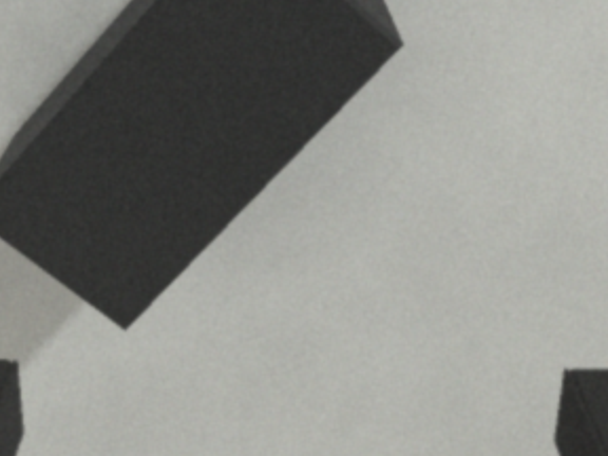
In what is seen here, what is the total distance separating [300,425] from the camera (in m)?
0.294

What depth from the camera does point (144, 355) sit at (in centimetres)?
28.3

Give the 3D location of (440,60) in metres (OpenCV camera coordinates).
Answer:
(0.031, -0.038, 0.253)

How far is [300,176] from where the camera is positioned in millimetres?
264

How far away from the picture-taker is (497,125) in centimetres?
26.1

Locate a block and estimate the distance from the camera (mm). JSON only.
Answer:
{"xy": [188, 104], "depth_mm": 207}

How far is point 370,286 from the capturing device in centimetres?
27.7

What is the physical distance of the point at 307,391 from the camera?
29.0 cm

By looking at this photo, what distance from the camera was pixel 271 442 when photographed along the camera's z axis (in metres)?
0.296

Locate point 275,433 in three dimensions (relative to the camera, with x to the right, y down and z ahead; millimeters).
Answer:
(-7, 54, 295)

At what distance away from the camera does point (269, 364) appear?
0.286 meters
